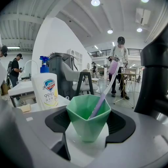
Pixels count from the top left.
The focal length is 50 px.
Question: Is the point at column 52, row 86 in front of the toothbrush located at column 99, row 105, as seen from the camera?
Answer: no

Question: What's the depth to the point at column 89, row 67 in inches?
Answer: 156.4

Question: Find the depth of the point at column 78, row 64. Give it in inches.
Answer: 114.3

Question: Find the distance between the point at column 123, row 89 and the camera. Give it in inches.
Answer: 40.9

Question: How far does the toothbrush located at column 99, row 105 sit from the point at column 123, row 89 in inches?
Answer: 54.3

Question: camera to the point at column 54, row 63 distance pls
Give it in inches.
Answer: 35.3

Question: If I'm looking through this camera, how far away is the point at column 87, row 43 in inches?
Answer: 211.4

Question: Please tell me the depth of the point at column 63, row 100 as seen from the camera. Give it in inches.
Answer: 9.3

